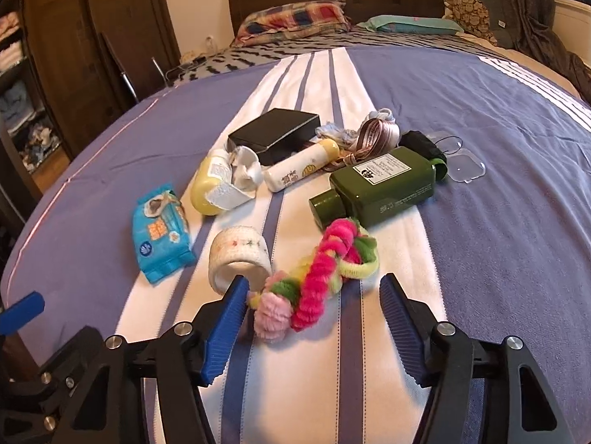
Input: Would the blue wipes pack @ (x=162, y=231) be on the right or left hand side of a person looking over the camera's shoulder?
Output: left
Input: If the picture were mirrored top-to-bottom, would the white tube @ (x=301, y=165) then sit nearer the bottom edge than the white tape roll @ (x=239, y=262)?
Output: yes
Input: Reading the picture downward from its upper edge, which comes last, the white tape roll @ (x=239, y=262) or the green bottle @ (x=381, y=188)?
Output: the white tape roll
